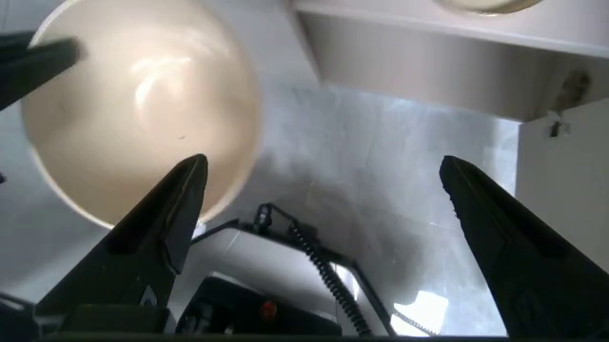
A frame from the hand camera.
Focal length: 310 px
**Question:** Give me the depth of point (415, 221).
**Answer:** 75.7 cm

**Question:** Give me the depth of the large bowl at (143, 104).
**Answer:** 25.2 cm

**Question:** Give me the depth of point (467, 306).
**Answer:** 73.1 cm

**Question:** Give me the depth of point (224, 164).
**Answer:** 25.4 cm

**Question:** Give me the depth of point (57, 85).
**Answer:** 20.9 cm

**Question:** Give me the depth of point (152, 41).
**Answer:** 22.4 cm

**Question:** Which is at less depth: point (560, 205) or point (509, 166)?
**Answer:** point (560, 205)

